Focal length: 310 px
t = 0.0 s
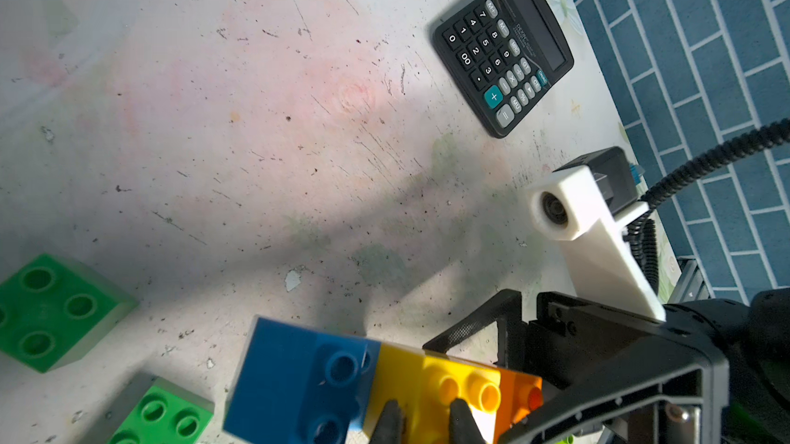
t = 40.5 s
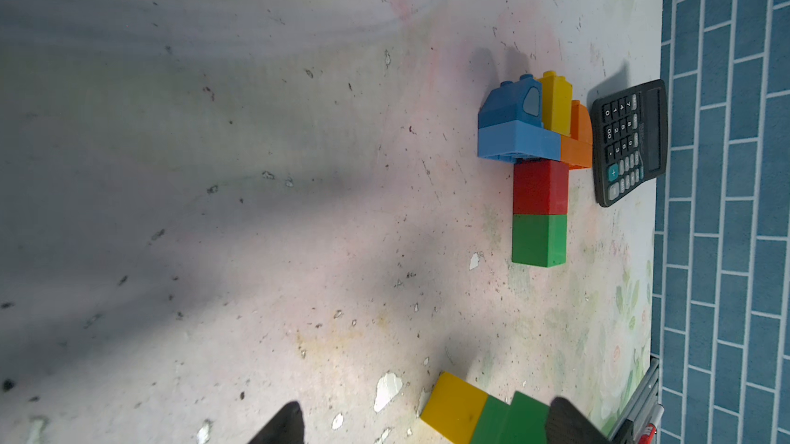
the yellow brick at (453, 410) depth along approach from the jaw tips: 61 mm
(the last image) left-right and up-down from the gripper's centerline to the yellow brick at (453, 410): Right: 17 mm, down: 91 mm
